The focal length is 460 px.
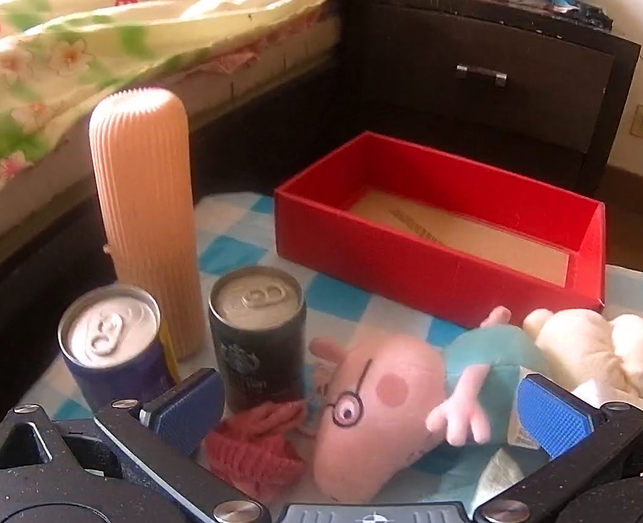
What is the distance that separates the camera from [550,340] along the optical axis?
0.897 feet

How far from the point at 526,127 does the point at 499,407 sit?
672 millimetres

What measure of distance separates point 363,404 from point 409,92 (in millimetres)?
713

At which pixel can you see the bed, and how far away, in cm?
[71,36], 36.4 cm

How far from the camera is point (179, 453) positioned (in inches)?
3.11

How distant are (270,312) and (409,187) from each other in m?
0.320

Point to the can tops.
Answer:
(256,294)

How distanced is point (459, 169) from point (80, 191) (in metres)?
0.390

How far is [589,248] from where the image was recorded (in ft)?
1.274

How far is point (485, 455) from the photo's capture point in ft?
0.800

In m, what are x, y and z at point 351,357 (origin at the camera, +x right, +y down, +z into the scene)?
(0.017, 0.055, 0.257)

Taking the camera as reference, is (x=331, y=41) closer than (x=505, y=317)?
No

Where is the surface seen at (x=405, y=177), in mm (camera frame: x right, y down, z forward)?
(96, -96, 511)

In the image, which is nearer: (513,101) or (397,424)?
(397,424)

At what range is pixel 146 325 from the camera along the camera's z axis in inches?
7.94

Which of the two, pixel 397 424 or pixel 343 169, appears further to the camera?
pixel 343 169

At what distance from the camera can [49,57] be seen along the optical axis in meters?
0.348

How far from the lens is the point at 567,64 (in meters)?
0.651

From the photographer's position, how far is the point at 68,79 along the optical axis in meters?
0.358
